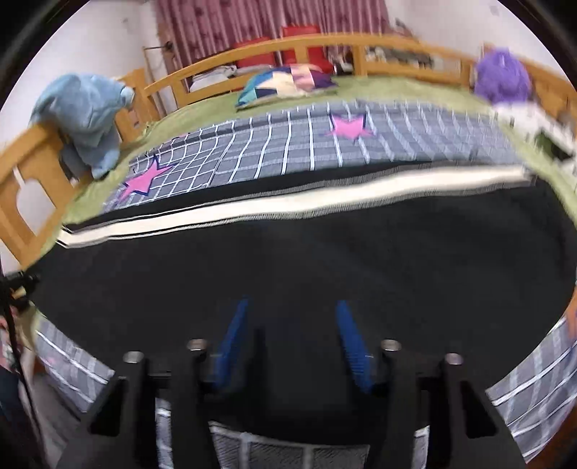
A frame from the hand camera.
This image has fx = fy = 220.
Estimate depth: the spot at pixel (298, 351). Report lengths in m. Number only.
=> 0.141
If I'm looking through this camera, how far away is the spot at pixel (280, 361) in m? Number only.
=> 0.138
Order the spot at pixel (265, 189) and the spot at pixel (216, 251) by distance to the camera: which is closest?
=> spot at pixel (216, 251)
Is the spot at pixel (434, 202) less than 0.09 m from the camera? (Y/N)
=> N
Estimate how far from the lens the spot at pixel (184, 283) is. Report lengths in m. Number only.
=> 0.196
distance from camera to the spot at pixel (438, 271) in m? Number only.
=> 0.157
